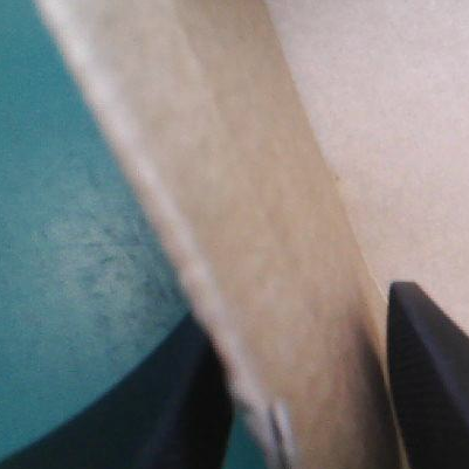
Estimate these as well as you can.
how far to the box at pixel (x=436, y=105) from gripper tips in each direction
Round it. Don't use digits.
four centimetres to the right, then three centimetres up, then six centimetres forward

